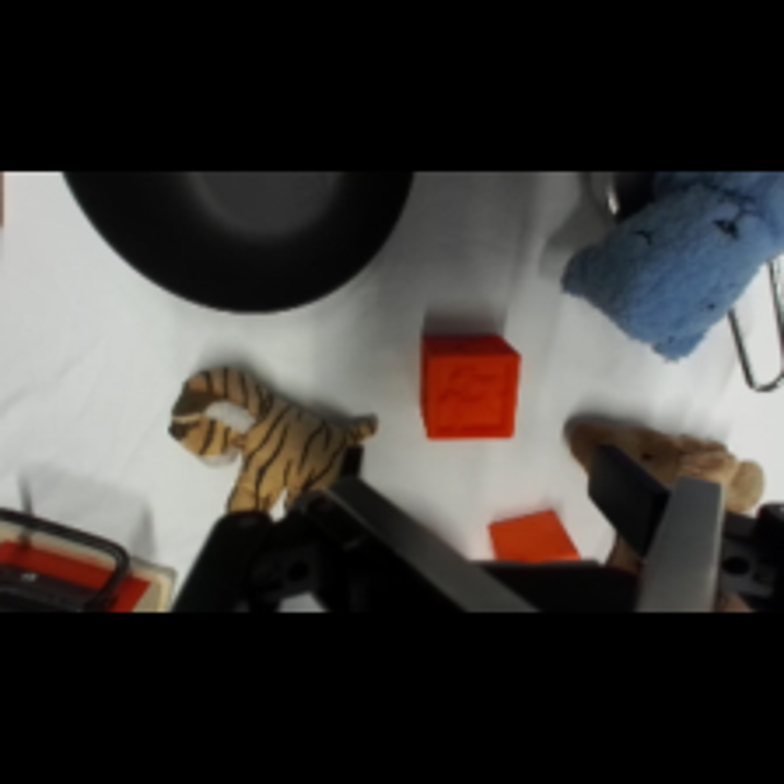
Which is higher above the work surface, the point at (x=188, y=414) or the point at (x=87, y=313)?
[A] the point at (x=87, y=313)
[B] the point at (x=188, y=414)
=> [B]
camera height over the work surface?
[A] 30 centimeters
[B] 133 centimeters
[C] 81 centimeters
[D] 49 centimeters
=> [A]
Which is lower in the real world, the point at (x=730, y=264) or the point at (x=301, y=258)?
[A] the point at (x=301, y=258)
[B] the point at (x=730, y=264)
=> [A]
